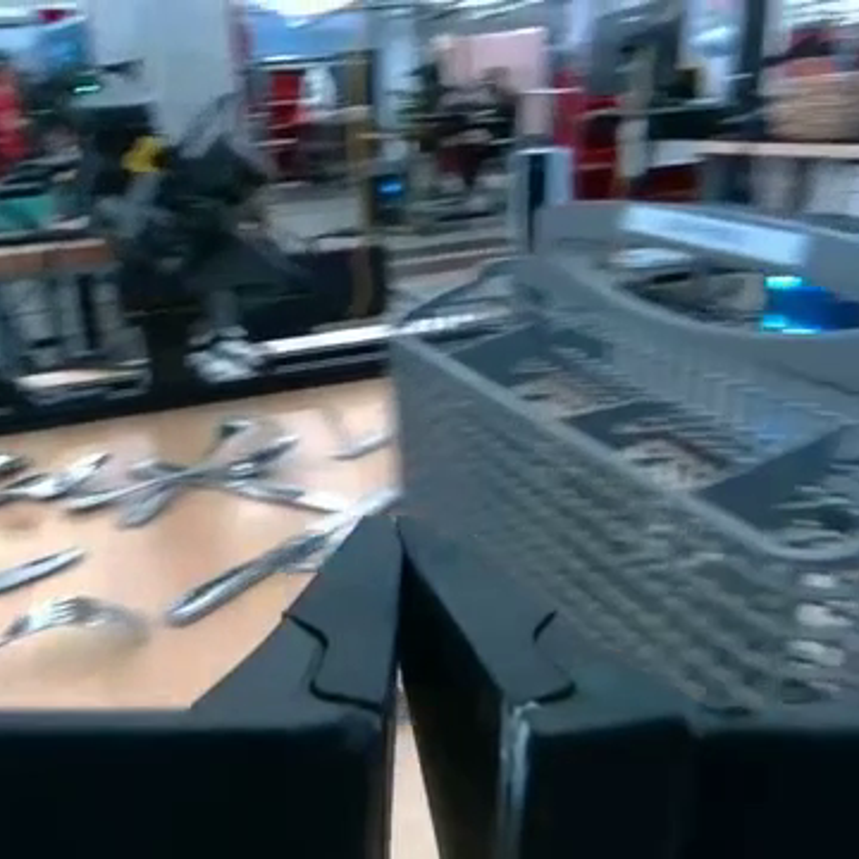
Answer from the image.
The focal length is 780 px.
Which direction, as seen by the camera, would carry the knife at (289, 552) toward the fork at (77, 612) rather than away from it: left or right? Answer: Left
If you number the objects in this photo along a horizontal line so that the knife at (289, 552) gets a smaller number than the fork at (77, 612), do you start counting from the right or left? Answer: Right
